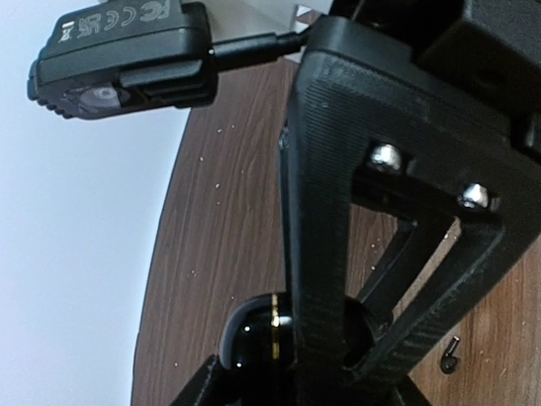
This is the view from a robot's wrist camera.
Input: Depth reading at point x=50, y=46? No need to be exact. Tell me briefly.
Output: I'd say 7 cm.
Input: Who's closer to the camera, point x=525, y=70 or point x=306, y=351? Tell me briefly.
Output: The closer one is point x=525, y=70.
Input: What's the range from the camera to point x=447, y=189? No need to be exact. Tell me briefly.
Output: Depth: 6 cm.
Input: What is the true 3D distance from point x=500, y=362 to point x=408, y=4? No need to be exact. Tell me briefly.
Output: I get 27 cm.
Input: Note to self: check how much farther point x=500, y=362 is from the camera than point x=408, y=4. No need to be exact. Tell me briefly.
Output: 15 cm more distance.
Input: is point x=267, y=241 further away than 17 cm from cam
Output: Yes
